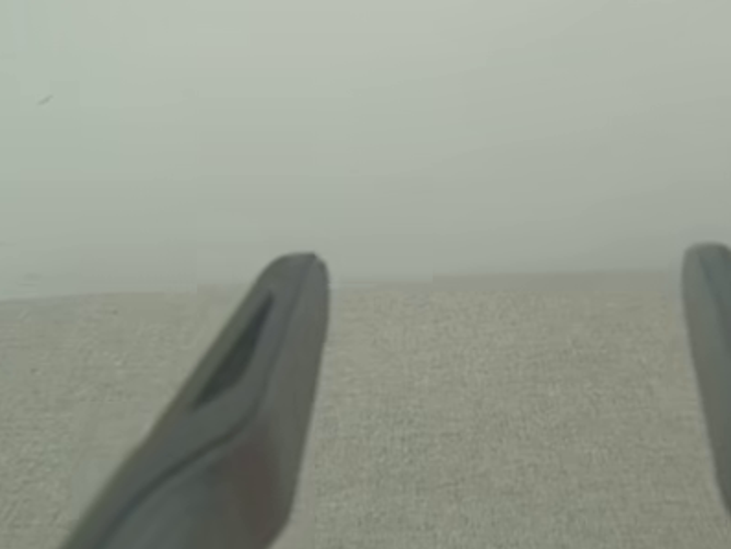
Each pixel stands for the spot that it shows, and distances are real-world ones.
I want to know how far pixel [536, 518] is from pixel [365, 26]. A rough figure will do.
distance from pixel [536, 518] to pixel [365, 26] is roughly 41 cm
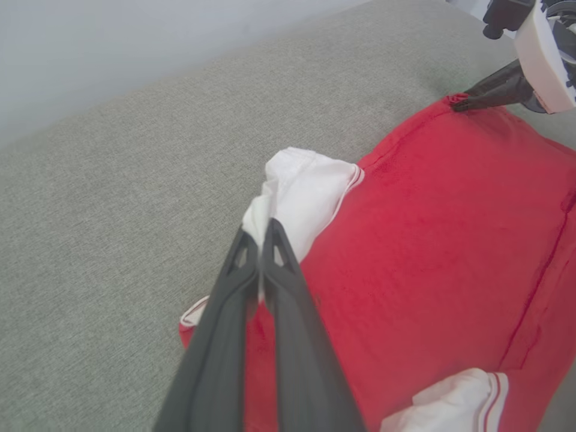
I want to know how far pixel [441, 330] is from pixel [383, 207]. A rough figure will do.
distance from pixel [441, 330] to pixel [383, 207] is roughly 11 cm
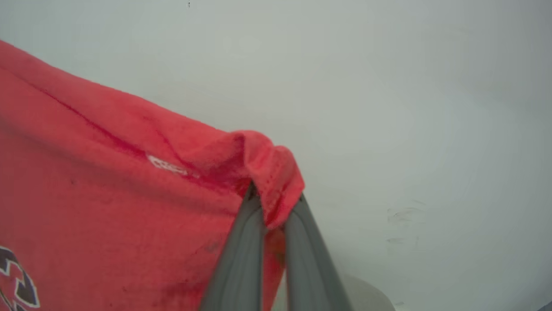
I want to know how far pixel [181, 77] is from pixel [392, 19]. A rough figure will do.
distance from pixel [181, 77] to pixel [392, 19] is roughly 50 cm
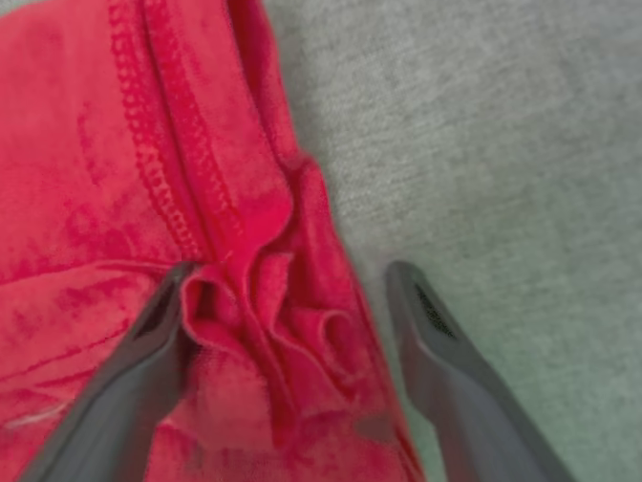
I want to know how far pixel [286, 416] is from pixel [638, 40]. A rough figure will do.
distance from pixel [286, 416] to pixel [638, 40] is roughly 10 cm
